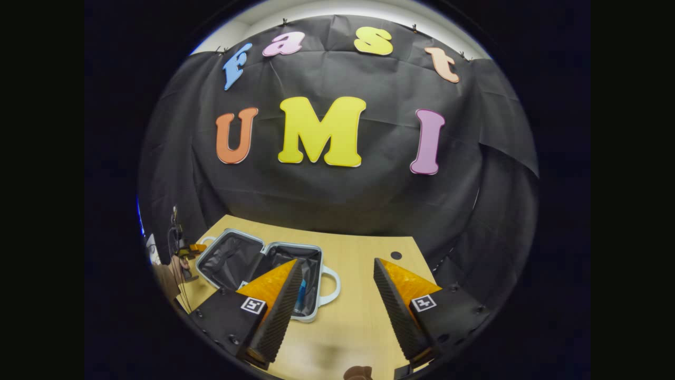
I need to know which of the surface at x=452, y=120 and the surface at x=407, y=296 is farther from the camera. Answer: the surface at x=452, y=120
